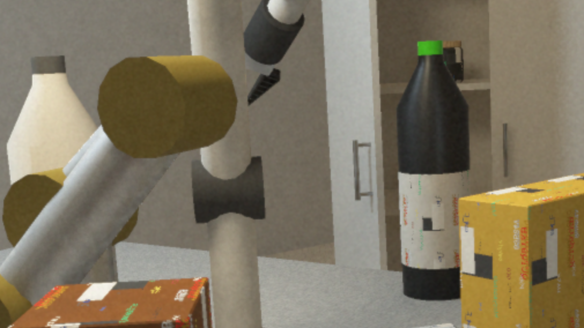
[request] Looking at this photo, is the spot at pixel <443, 103> or the spot at pixel <60, 193> farther from where the picture was taken?
[1] the spot at pixel <60, 193> [2] the spot at pixel <443, 103>
[reply] 2
[request] Find the distance between the spot at pixel <60, 193> and the bottle @ <431, 177>.
[1] 0.555 m [2] 0.926 m [3] 1.546 m [4] 2.582 m
[reply] 1
[request] Not the pixel distance, the real one: how far is the spot at pixel <167, 162> from the spot at pixel <579, 247>?
[1] 0.278 m [2] 0.139 m [3] 0.558 m
[reply] 1
